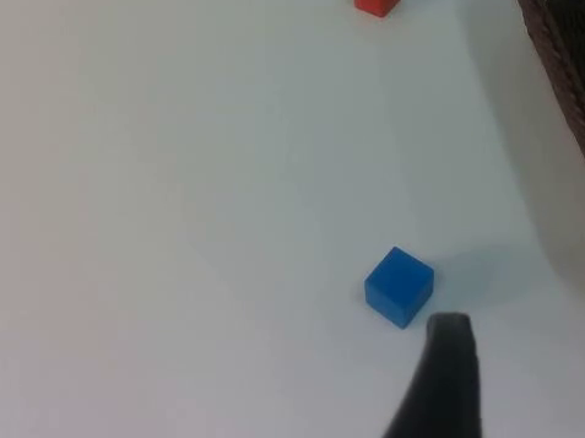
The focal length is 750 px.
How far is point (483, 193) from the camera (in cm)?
48.7
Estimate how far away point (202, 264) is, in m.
0.458
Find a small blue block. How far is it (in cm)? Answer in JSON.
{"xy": [399, 285], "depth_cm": 41.7}
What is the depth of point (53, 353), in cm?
42.3
